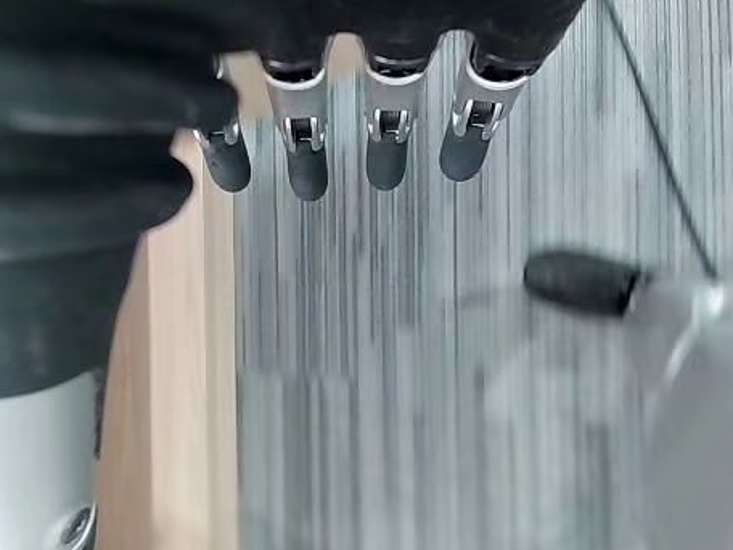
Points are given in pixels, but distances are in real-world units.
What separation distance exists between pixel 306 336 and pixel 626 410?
1.241ft

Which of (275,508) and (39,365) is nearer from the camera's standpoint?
(39,365)

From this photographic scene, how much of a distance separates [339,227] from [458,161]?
51.6cm

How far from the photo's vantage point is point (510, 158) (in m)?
0.63

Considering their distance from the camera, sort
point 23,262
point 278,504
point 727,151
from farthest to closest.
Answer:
1. point 278,504
2. point 727,151
3. point 23,262

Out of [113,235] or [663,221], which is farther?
[663,221]

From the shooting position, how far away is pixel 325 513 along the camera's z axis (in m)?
0.69

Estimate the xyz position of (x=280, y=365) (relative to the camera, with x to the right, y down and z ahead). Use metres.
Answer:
(-0.124, 0.132, 0.719)

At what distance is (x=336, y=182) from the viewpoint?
0.70 metres

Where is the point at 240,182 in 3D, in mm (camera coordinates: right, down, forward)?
(-49, -36, 196)

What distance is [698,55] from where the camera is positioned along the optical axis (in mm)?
581

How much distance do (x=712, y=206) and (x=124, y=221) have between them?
625mm

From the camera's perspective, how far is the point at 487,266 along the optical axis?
62.9 cm

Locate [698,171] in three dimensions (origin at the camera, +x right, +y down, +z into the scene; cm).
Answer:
(32.5, -10.2, 57.1)

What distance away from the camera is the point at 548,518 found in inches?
23.24

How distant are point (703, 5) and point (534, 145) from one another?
0.20 m

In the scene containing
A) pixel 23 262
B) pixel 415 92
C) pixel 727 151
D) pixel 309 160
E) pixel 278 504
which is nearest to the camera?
pixel 23 262

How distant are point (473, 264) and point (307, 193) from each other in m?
0.46

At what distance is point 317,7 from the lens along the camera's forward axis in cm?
7.5

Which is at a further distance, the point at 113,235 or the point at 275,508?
the point at 275,508

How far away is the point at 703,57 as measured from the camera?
1.899ft

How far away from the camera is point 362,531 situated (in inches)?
26.22

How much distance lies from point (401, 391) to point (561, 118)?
36.5 cm
